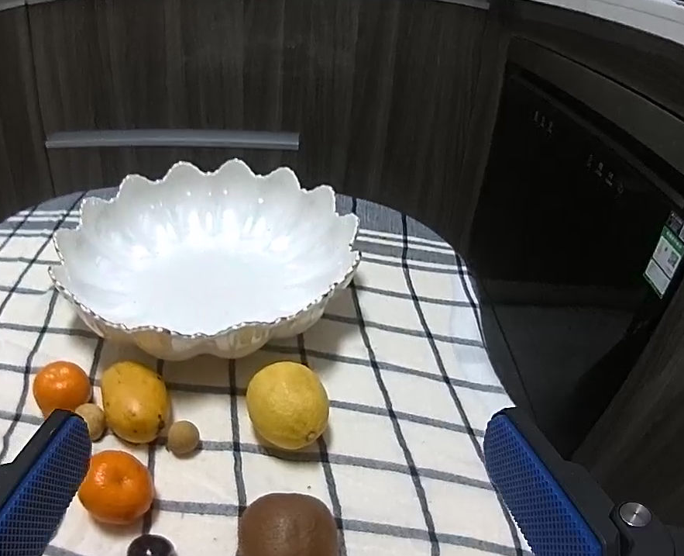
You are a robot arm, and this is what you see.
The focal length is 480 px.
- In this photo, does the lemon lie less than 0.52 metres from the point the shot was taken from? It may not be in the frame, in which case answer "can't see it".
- Yep
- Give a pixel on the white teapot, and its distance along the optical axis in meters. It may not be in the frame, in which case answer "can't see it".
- can't see it
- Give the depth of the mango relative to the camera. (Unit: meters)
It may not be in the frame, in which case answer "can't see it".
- 0.293 metres
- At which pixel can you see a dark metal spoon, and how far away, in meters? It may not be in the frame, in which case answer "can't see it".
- can't see it
